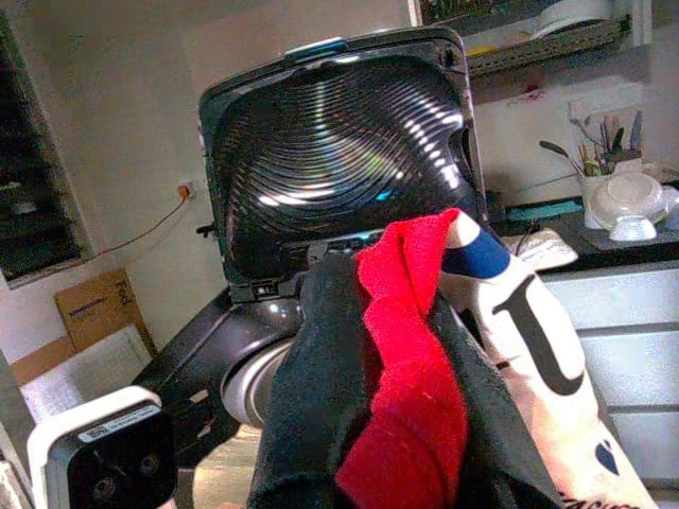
If I drew a straight line from the dark desk located at (594, 227) to the spot at pixel (251, 125), how long would it be in millimetres?

roughly 1044 mm

Find the distance between the spot at pixel (546, 269) and the camera. In millimetres, please.

roughly 1112 mm

does the dark desk located at (594, 227) sit further than 3000 mm away from the lens

no

which of the spot at pixel (221, 239) and the spot at pixel (348, 294) does the camera see from farther away

the spot at pixel (221, 239)

Please identify which of the spot at pixel (251, 125) and the spot at pixel (581, 125) is nearest the camera.

the spot at pixel (251, 125)

Find the distance between the spot at pixel (488, 268) and the camera. In millimetres, please.

roughly 101 mm

